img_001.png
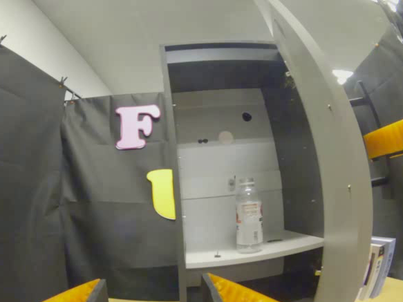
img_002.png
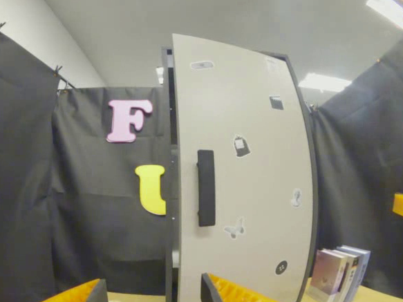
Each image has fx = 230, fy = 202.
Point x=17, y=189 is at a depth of 0.781 m.
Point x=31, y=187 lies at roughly 0.889 m from the camera.
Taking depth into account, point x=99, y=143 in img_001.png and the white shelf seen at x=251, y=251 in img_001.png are 1.094 m apart.
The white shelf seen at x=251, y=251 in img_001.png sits 0.475 m from the camera.
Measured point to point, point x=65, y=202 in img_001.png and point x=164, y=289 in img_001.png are 0.777 m apart.
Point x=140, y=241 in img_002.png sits 1.057 m from the camera.
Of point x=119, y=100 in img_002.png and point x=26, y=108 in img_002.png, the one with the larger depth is point x=119, y=100 in img_002.png.
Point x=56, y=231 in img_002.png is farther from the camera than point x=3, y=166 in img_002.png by 0.267 m.
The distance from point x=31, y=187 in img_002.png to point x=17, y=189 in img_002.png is 0.108 m.
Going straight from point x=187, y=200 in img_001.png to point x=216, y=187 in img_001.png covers 0.110 m.
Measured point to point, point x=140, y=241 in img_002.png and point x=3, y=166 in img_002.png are 0.838 m apart.
